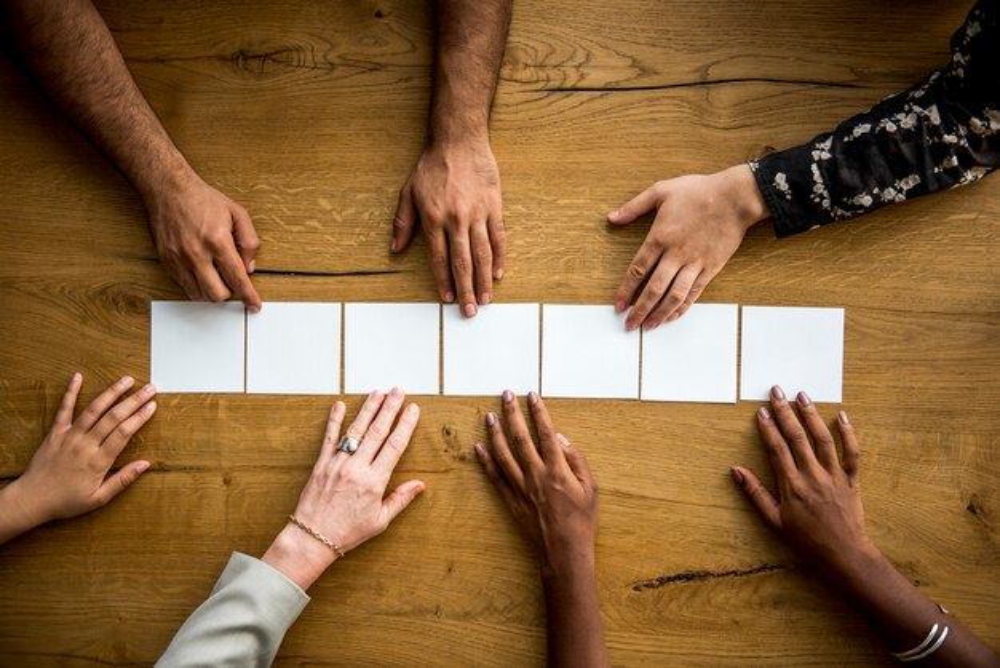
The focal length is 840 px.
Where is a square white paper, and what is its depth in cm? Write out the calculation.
Pixel: (793, 352)
Endpoints: (743, 349), (842, 357)
Size in the image = √((842 - 743)² + (357 - 349)²) = 99 px
True size ≈ 10.2 cm
Distance = focal length · true size / size in the image = 840 · 10.2 / 99 = 86.5 cm
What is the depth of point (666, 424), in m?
0.866
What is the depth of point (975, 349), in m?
0.863
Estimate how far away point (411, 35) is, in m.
0.864
